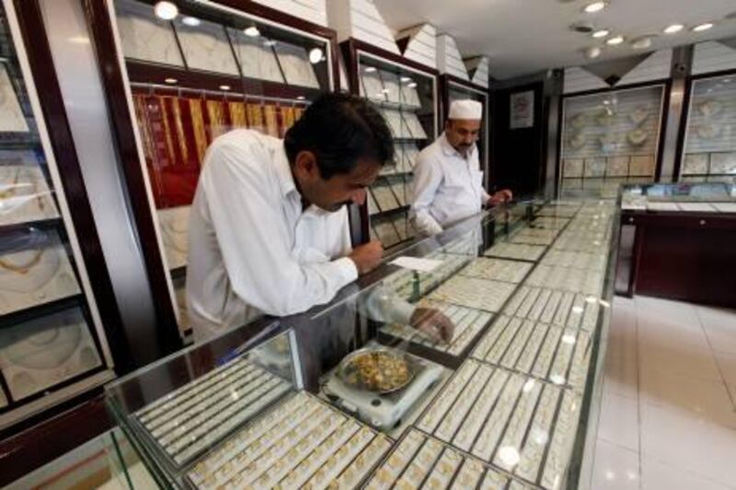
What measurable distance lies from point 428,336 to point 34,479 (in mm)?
1403

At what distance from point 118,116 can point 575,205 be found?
113 inches

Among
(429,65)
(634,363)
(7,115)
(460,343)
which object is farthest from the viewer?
(429,65)

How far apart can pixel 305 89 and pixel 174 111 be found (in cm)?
90

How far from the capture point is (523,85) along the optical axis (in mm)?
5379

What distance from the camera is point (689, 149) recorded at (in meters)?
4.80

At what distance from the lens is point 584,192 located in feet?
10.6

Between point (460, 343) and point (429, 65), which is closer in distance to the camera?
point (460, 343)

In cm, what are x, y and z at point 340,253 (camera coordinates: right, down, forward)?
(-10, 3, 131)

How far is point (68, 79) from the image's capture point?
4.23ft

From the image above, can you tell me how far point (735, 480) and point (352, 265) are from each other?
1.91 m

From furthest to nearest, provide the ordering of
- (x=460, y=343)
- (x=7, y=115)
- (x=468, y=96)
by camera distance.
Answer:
(x=468, y=96)
(x=7, y=115)
(x=460, y=343)

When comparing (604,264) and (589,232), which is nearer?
(604,264)

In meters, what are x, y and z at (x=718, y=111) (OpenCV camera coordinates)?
(4.60, -1.74, 4.62)

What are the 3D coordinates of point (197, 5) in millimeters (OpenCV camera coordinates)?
(-827, -1157, 1709)

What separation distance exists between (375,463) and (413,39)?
11.3ft

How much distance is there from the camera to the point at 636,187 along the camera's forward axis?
3.79 meters

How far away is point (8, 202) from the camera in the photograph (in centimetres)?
129

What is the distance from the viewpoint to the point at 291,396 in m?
0.74

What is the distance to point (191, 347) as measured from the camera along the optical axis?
0.79 meters

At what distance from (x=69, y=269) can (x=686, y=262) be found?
173 inches

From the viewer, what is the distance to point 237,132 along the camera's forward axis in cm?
98

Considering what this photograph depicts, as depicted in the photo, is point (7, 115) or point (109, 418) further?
point (7, 115)
